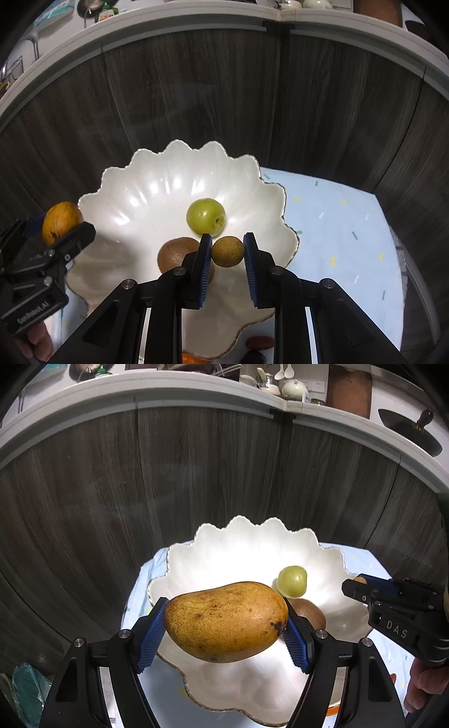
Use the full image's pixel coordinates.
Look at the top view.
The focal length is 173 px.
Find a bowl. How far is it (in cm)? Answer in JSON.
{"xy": [126, 179], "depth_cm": 24.0}
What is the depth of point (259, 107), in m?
0.473
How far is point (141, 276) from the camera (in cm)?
18.5
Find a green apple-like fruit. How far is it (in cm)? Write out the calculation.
Location: (205, 216)
Endpoints: (186, 214), (226, 220)
Span in pixels = √((226 - 186)² + (220 - 214)²) = 40 px
Real span ≈ 4.9 cm
Distance = focal length × real span / span in pixels = 173 × 4.9 / 40 = 21.2 cm
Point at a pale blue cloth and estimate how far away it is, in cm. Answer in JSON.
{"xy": [337, 219], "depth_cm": 23.5}
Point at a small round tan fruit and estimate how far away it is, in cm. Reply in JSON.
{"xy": [227, 251], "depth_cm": 10.2}
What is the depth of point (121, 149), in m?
0.369
